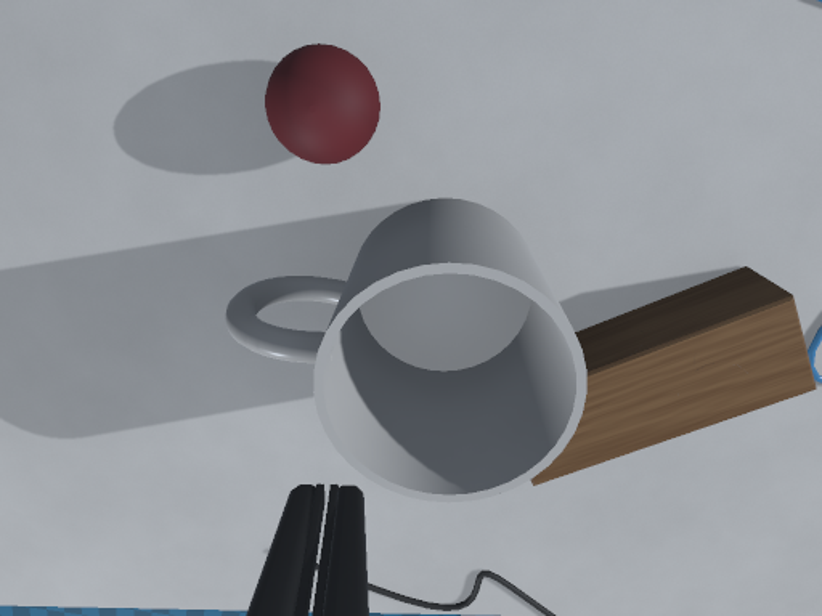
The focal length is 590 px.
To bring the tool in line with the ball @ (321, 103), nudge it left.
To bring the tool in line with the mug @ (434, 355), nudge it right.
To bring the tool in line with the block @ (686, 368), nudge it right.
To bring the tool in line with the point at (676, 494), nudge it right.
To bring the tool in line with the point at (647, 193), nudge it right.
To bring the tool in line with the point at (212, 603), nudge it left.
